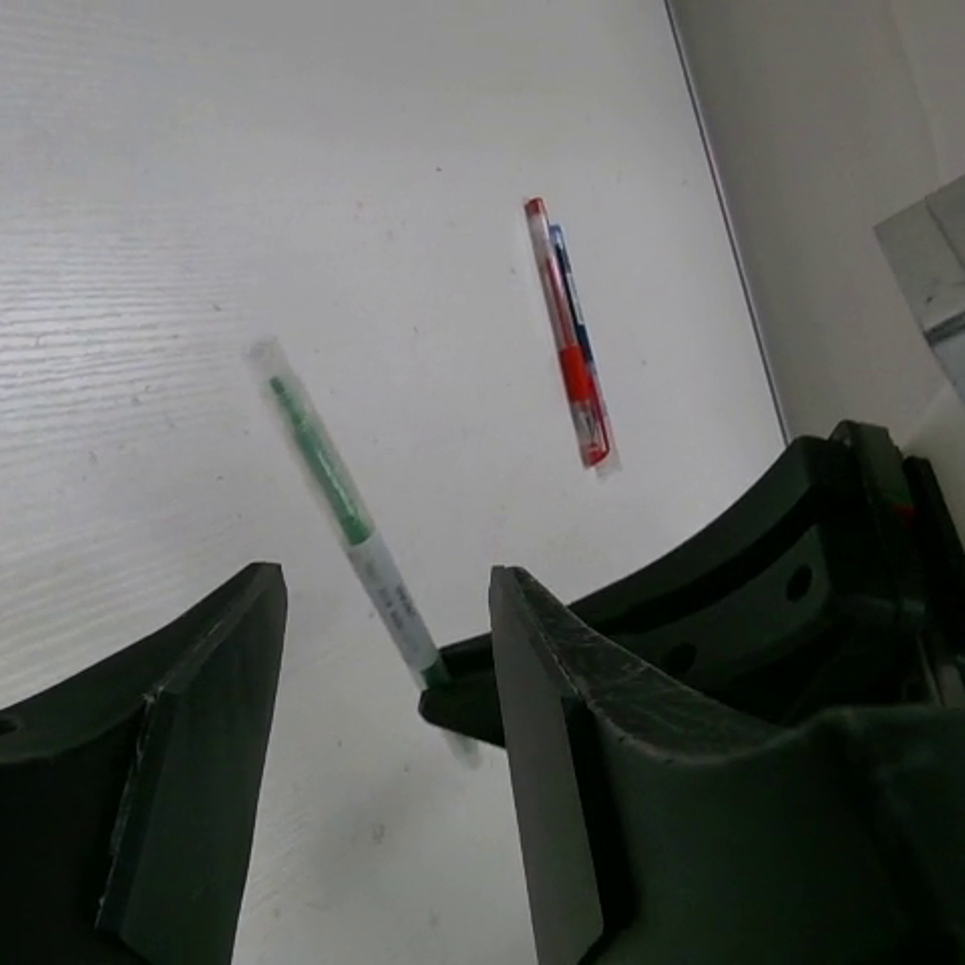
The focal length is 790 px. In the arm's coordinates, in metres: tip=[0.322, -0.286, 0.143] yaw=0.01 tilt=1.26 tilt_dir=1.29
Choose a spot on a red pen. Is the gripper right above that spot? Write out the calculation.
Red pen: pixel (577, 380)
Where the gripper would land: (115, 629)
Gap right in the image ≈ 0.236 m
Gap up in the image ≈ 0.145 m
Image right, in the arm's axes = (cos(yaw), sin(yaw)) = (cos(0.01), sin(0.01)) = (1.000, 0.010)
Image up, in the arm's axes = (-sin(yaw), cos(yaw)) = (-0.010, 1.000)
Move = gap right · image right + gap up · image up = 0.236 · (1.000, 0.010) + 0.145 · (-0.010, 1.000) = (0.235, 0.147) m
Target = tip + move = (0.322, -0.286) + (0.235, 0.147) = (0.557, -0.139) m
Distance to move = √(0.235² + 0.147²) = 0.277 m
Lined up (within 0.02 m)? 0.277 ≥ 0.02, so no
